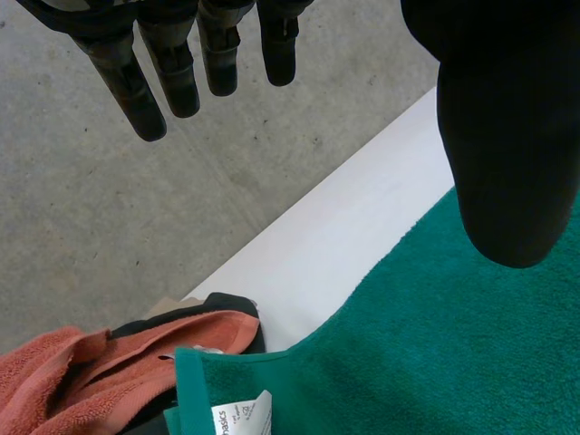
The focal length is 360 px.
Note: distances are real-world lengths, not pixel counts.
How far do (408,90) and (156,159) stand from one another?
2.003ft

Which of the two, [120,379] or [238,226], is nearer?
[120,379]

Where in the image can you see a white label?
(240, 420)

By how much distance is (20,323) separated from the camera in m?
0.53

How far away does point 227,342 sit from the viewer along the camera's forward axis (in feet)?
1.11

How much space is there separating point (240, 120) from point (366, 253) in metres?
0.40

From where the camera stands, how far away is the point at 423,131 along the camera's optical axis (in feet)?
2.10

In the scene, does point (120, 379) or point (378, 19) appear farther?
point (378, 19)

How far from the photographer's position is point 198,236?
0.65 metres

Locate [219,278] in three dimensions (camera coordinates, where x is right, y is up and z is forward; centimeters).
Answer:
(-12.3, -10.0, 61.4)

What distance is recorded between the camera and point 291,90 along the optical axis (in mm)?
717

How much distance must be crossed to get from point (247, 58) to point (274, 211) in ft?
0.97

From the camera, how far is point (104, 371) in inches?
11.55

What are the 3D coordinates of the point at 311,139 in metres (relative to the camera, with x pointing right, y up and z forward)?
(0.043, 0.170, 0.744)

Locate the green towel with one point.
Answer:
(435, 363)

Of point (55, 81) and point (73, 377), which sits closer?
point (73, 377)

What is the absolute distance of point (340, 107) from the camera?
0.77 m

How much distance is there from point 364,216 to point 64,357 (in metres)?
0.37

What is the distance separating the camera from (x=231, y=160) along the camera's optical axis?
0.67m
